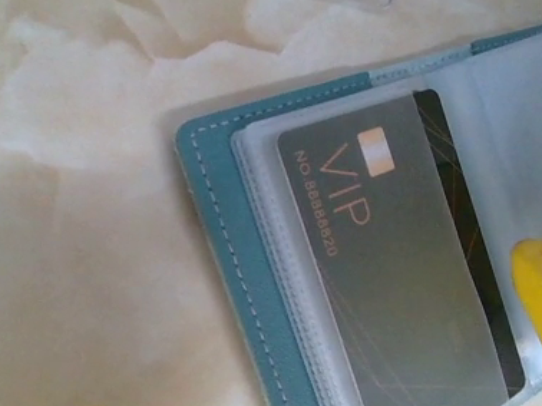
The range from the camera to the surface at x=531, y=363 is 159 mm.
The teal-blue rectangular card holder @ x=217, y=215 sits 122 mm from the camera.
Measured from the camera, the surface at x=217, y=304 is 125 mm away.
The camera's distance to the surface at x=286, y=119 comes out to 133 mm.
